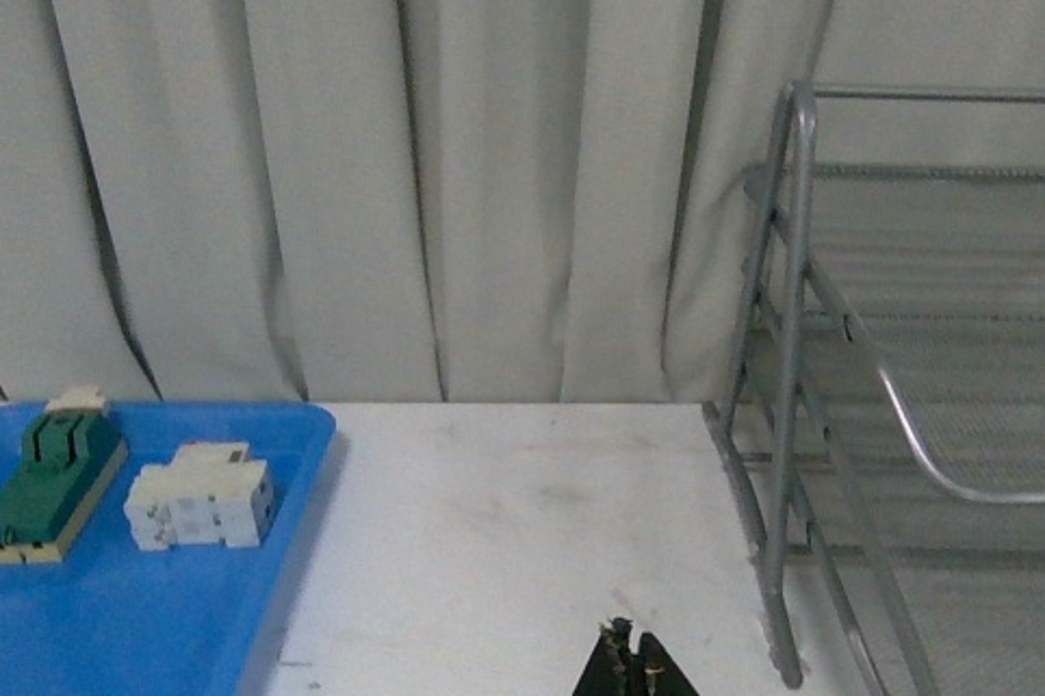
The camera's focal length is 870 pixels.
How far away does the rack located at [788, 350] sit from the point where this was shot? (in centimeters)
about 44.9 centimeters
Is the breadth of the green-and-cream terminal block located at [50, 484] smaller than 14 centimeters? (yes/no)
yes
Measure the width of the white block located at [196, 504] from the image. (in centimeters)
about 8.4 centimeters
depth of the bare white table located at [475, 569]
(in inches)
about 20.5 inches
